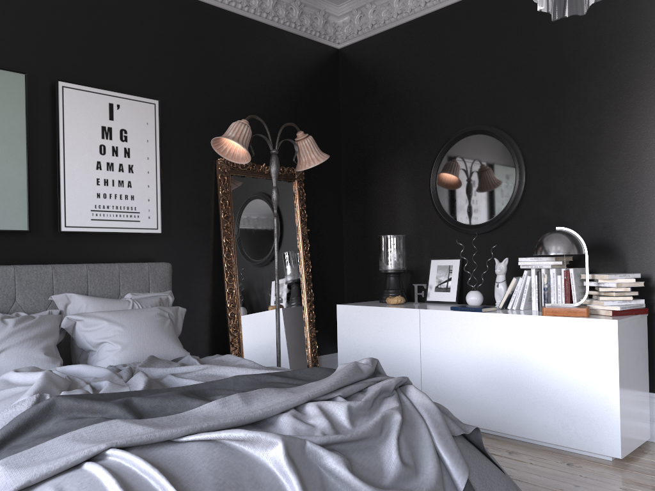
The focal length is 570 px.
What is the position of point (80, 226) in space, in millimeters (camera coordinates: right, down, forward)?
(-1763, -215, 4045)

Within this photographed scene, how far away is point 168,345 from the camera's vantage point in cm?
368

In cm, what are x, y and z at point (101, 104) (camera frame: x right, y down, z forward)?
(-166, -112, 417)

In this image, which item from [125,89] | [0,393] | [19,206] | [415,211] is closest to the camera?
[0,393]

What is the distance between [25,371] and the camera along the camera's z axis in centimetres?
271

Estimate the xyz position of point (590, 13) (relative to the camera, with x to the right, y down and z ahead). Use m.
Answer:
(1.93, -1.78, 4.15)

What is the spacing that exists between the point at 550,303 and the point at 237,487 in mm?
2963

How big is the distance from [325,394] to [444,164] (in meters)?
3.14

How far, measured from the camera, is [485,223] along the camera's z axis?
4746 mm

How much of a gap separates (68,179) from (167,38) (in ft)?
4.82

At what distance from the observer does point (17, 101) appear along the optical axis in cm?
378

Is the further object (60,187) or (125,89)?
(125,89)

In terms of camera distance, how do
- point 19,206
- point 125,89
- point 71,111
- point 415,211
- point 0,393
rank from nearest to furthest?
point 0,393 < point 19,206 < point 71,111 < point 125,89 < point 415,211

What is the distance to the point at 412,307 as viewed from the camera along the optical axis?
4.69 metres

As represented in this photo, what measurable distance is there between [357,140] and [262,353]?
2379mm

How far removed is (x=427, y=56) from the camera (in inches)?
205

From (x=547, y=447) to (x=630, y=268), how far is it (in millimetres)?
1370

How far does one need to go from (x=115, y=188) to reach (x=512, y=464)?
334 cm

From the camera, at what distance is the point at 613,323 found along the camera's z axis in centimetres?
344

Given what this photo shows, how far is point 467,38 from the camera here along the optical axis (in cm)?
489

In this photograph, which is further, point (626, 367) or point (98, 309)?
point (98, 309)

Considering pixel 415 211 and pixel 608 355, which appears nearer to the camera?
pixel 608 355

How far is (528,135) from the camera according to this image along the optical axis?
4510mm
